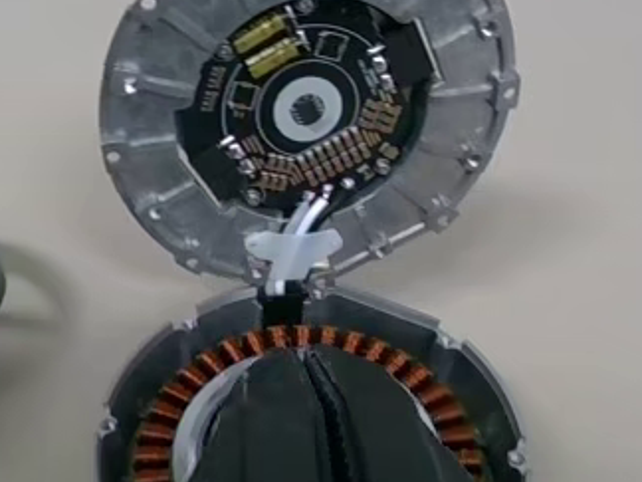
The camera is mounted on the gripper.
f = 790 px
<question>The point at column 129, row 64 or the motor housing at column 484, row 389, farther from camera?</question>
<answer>the motor housing at column 484, row 389</answer>
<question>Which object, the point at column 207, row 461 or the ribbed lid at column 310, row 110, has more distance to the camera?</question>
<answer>the ribbed lid at column 310, row 110</answer>
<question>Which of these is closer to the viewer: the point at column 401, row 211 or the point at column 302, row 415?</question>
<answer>the point at column 302, row 415</answer>
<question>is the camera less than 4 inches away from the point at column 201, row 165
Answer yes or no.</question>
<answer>no</answer>
